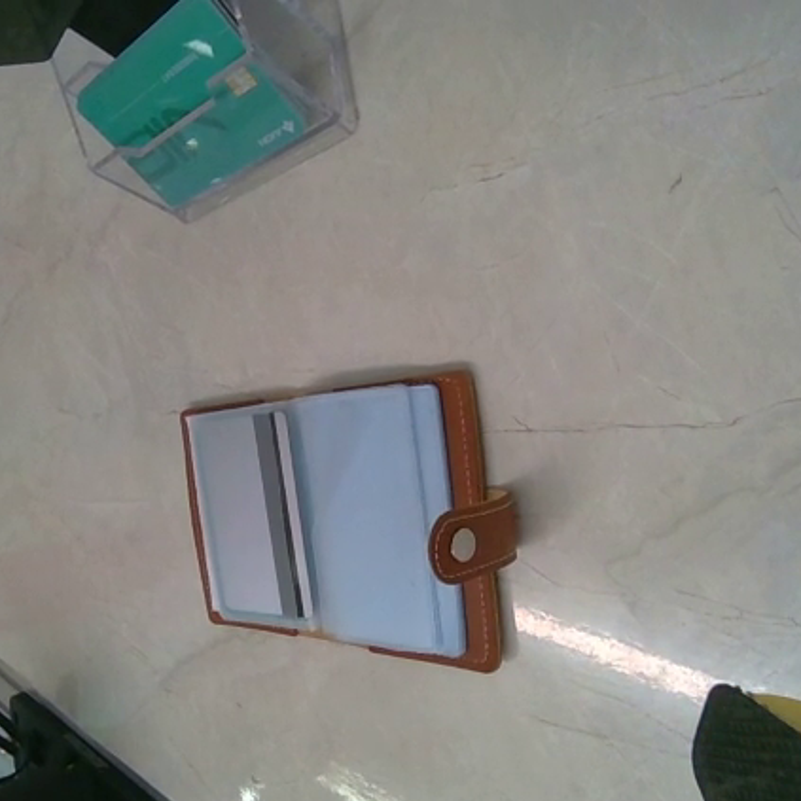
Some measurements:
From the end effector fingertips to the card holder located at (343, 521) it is 0.192 m.
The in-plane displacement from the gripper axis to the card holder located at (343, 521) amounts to 0.005 m to the right and 0.075 m down.
